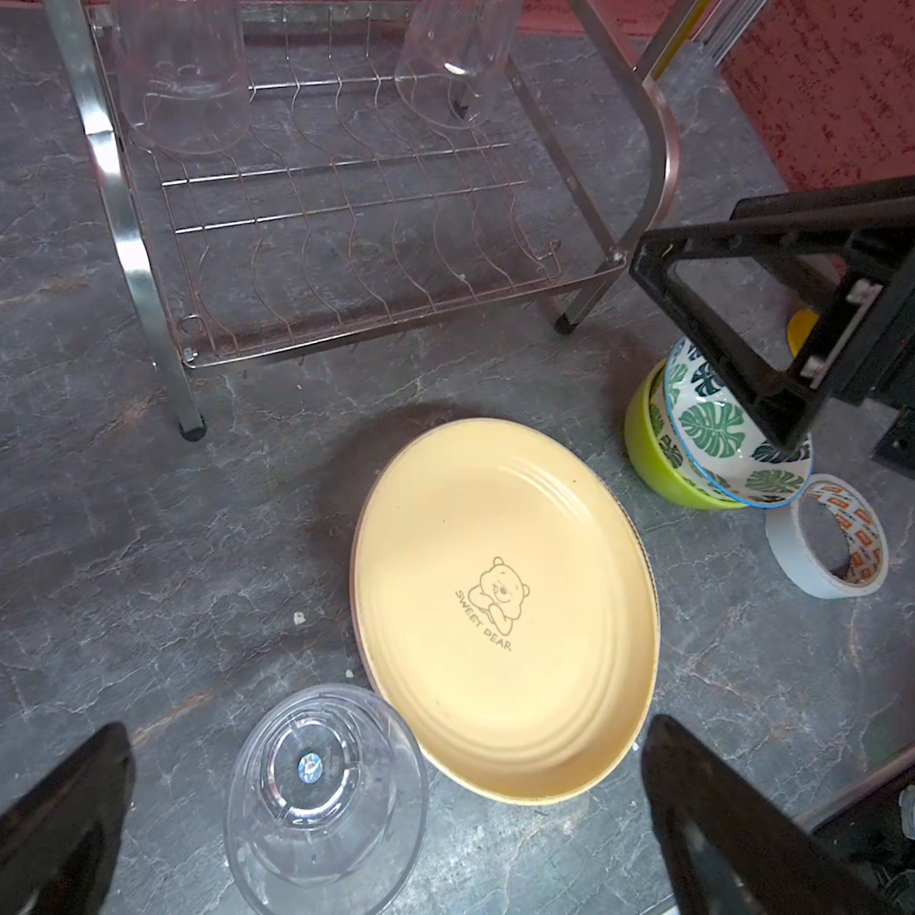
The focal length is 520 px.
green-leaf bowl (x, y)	(720,428)
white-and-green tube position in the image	Not in the image.
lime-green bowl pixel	(647,456)
